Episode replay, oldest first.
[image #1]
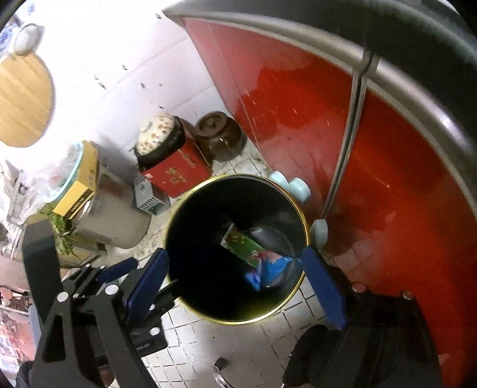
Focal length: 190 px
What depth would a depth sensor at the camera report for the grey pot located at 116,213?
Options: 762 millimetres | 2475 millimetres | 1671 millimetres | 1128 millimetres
762 millimetres
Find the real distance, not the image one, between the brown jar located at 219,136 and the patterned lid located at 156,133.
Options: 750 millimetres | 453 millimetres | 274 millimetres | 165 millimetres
274 millimetres
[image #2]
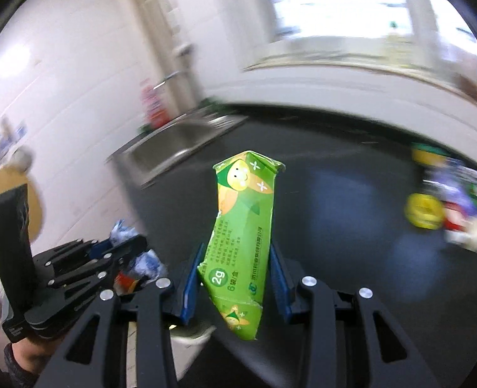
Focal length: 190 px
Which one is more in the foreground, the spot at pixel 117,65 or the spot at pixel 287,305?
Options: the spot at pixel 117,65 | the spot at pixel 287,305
the spot at pixel 287,305
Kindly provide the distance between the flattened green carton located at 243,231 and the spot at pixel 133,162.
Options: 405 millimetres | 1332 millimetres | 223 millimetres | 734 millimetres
734 millimetres
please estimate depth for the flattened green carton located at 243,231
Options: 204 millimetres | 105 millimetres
105 millimetres
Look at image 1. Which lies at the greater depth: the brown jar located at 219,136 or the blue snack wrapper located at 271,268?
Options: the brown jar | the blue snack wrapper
the brown jar
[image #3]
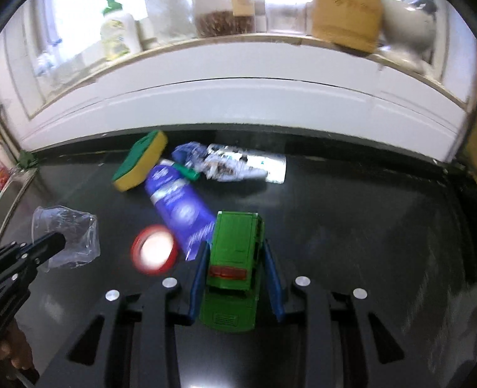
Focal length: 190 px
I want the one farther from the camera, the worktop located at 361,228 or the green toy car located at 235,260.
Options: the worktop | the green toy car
the worktop
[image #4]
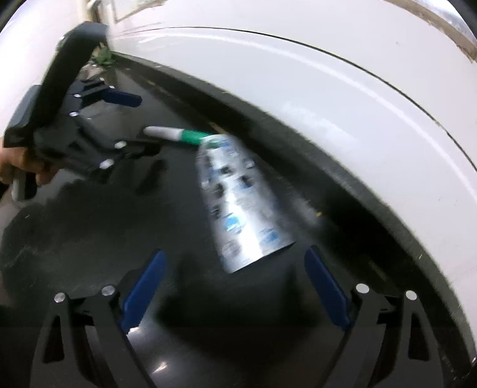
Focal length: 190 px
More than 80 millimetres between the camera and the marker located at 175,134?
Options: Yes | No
Yes
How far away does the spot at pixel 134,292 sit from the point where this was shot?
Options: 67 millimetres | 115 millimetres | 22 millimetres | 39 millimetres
67 millimetres
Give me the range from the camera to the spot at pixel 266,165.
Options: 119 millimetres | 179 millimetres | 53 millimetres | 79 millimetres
179 millimetres
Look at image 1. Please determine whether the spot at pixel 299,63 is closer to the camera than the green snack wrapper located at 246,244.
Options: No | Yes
Yes
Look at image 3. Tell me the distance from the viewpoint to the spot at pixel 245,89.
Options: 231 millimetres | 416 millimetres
231 millimetres
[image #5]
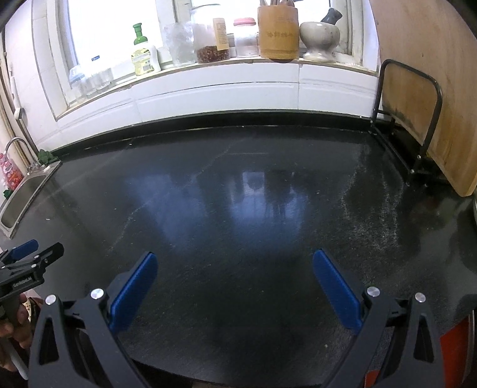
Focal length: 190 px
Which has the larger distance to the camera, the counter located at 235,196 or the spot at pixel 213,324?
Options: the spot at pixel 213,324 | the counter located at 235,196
the counter located at 235,196
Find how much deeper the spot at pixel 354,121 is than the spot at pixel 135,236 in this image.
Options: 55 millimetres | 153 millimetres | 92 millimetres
153 millimetres
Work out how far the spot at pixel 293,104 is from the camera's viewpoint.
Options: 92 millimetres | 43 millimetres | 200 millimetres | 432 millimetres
432 millimetres
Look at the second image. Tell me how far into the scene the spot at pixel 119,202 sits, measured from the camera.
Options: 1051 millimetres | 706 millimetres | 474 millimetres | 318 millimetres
1051 millimetres
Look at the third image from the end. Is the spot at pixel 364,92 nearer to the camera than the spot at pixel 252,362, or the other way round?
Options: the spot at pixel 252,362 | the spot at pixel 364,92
the spot at pixel 252,362
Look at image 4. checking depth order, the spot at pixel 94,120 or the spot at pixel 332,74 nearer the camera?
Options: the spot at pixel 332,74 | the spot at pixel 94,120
the spot at pixel 332,74
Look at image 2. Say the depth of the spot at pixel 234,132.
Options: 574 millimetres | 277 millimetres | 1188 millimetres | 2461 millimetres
574 millimetres
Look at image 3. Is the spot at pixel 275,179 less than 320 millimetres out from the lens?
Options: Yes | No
Yes
